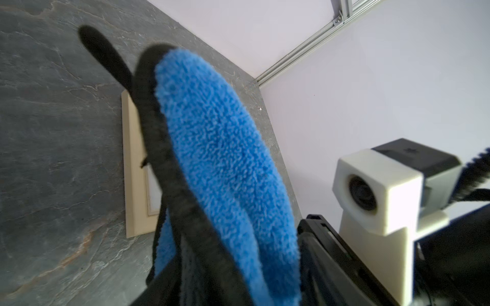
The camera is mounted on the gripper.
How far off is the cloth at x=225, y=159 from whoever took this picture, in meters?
0.063
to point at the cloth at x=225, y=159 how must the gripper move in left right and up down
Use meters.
0.007 left; 0.057 up
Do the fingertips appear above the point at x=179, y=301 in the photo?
yes
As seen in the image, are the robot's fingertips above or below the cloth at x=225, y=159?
below
